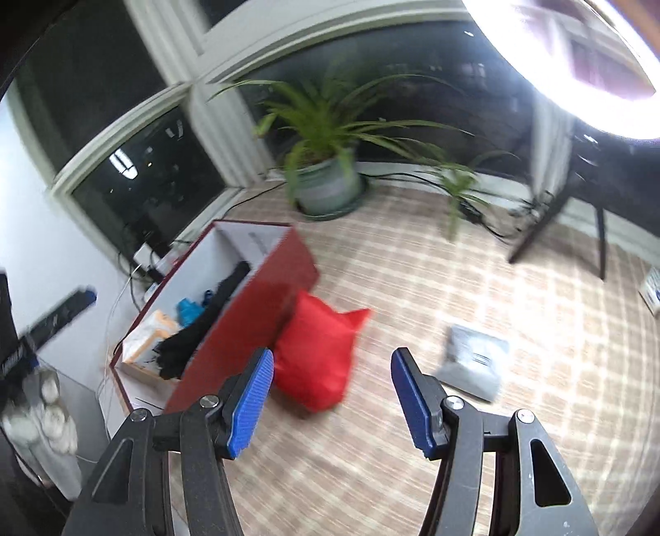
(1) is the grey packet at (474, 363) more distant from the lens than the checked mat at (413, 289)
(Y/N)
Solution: N
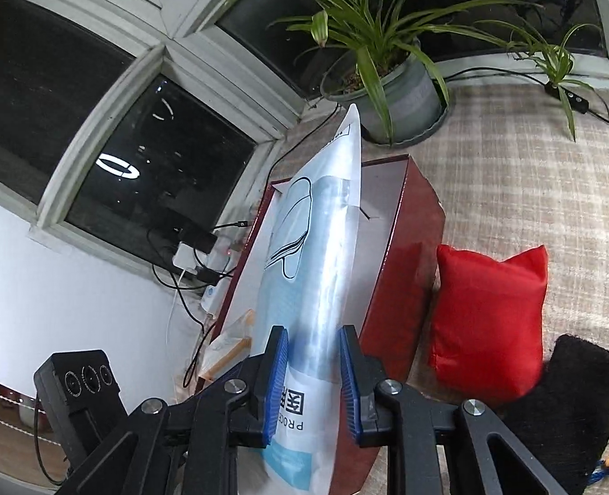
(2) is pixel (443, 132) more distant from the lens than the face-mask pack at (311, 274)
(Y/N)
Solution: Y
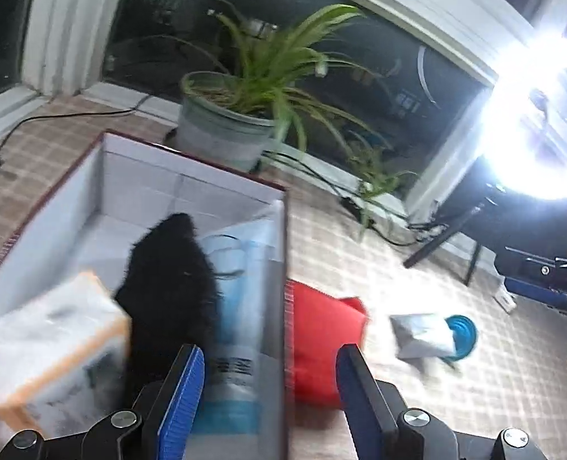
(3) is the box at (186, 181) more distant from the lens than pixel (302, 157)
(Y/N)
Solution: N
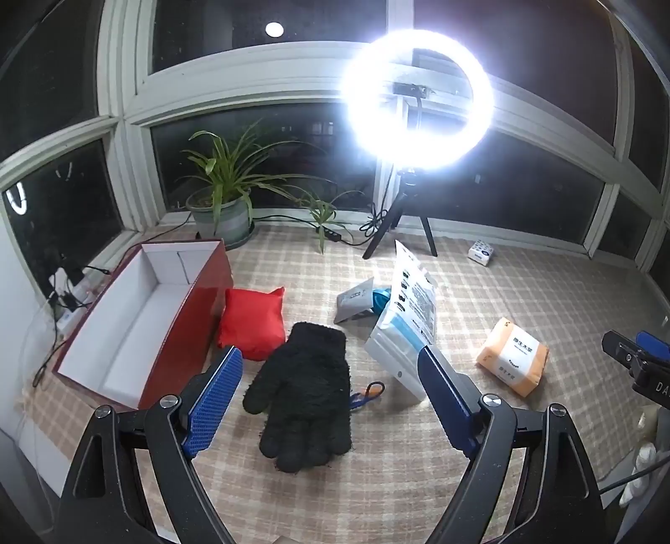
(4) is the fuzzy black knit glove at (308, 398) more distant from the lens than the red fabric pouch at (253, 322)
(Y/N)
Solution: N
